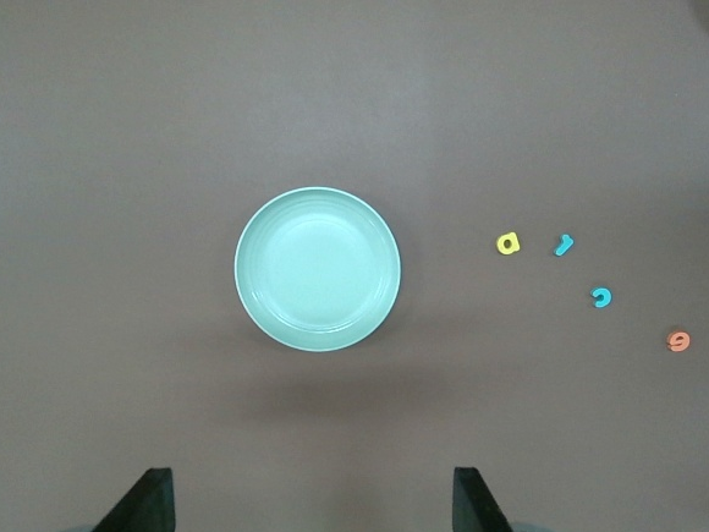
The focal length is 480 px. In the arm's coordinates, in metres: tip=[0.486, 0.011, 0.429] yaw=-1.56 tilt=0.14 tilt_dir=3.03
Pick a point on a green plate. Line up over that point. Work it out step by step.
Green plate: at (318, 270)
Going straight down, the gripper lands at: (342, 270)
Gap right in the picture ≈ -0.029 m
Gap up in the picture ≈ -0.001 m
Picture right, in the arm's axes = (cos(yaw), sin(yaw)) = (cos(-1.56), sin(-1.56)) = (0.011, -1.000)
Picture up, in the arm's axes = (-sin(yaw), cos(yaw)) = (1.000, 0.011)
Move = gap right × picture right + gap up × picture up = -0.029 × (0.011, -1.000) + (-0.001) × (1.000, 0.011) = (-0.001, 0.029) m
Target = tip + move = (0.486, 0.011) + (-0.001, 0.029) = (0.485, 0.040) m
Length of the move = √((-0.001)² + 0.029²) = 0.029 m
Lined up before the move (within 0.02 m)? 0.029 ≥ 0.02, so no
